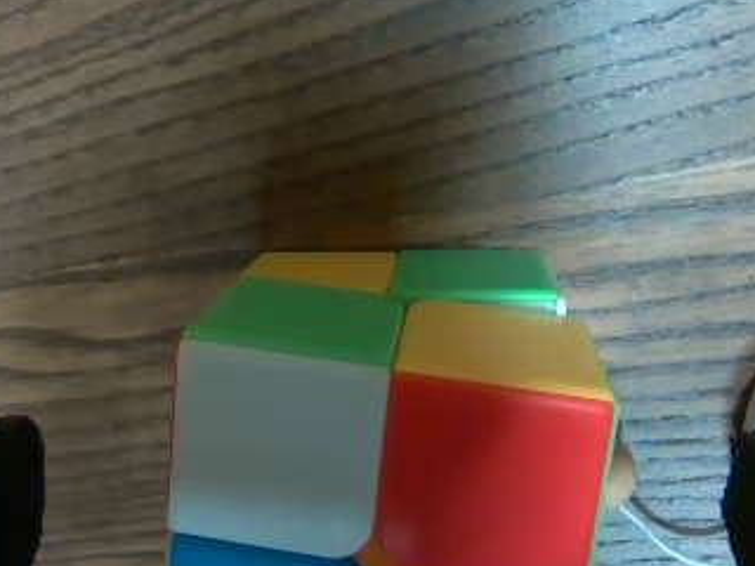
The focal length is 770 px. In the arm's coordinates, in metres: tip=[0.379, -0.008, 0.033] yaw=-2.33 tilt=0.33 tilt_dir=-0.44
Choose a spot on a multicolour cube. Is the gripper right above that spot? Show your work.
Multicolour cube: at (395, 418)
Spot straight below the gripper: (382, 457)
Offset right in the image ≈ 0.002 m
Offset up in the image ≈ 0.008 m
Image right, in the arm's axes = (cos(yaw), sin(yaw)) = (cos(-2.33), sin(-2.33)) = (-0.688, -0.725)
Image up, in the arm's axes = (-sin(yaw), cos(yaw)) = (0.725, -0.688)
Move = offset right × image right + offset up × image up = 0.002 × (-0.688, -0.725) + 0.008 × (0.725, -0.688) = (0.004, -0.007) m
Goal = tip + move = (0.379, -0.008) + (0.004, -0.007) = (0.383, -0.015) m
Distance to move = √(0.004² + (-0.007)²) = 0.008 m
Lined up (within 0.02 m)? 0.008 < 0.02, so yes
